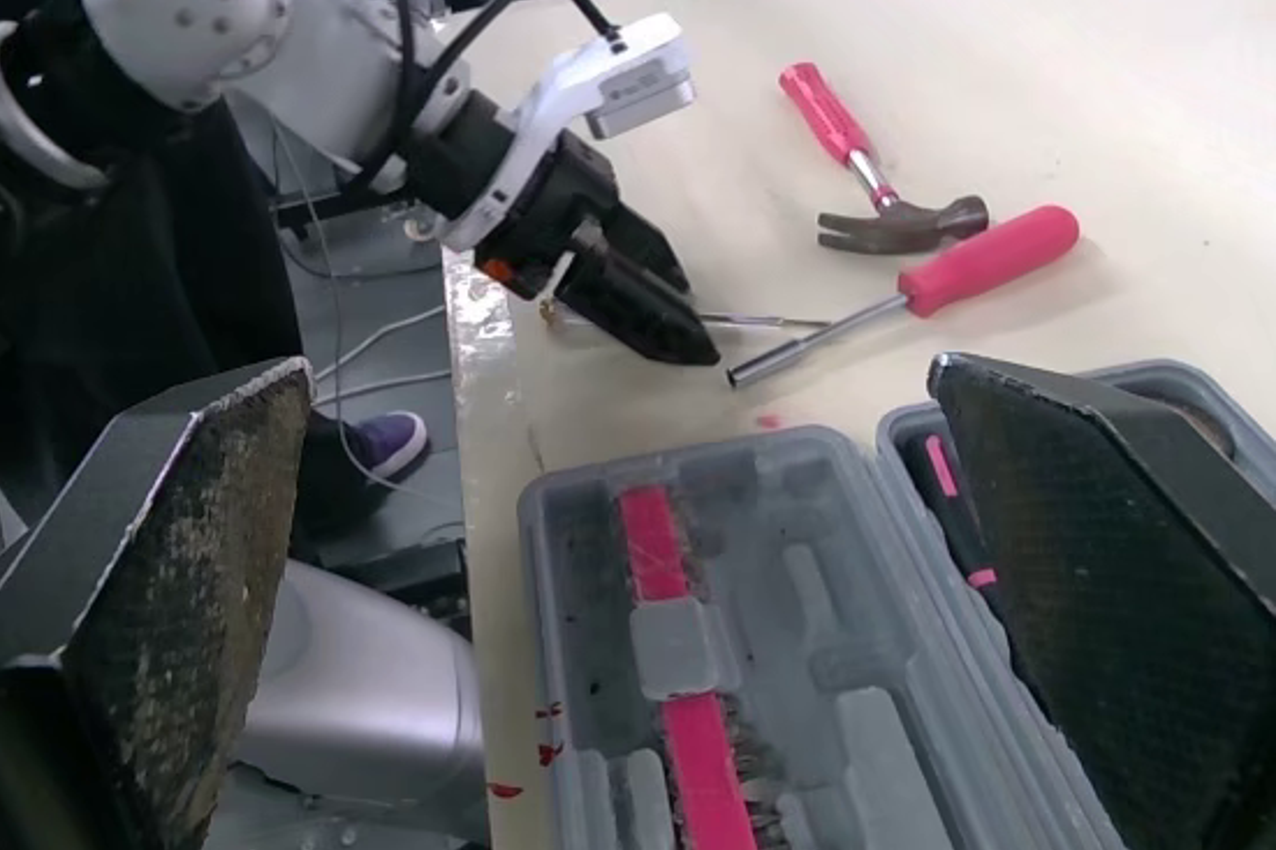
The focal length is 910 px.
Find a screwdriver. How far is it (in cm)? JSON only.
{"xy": [1015, 248], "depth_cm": 37.1}
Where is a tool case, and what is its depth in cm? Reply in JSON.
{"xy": [908, 760], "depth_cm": 23.5}
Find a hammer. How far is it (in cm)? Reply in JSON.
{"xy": [908, 228], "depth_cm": 39.9}
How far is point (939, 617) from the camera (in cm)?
25.7
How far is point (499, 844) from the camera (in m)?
0.255
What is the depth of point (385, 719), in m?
0.421
